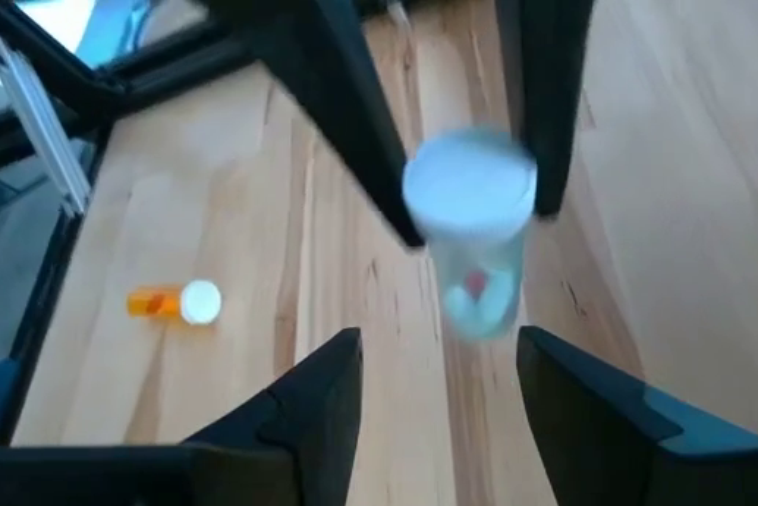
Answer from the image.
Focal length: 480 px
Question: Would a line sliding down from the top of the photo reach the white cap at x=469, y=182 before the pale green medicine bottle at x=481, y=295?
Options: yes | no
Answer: yes

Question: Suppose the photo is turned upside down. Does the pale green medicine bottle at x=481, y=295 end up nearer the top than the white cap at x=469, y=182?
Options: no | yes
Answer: yes

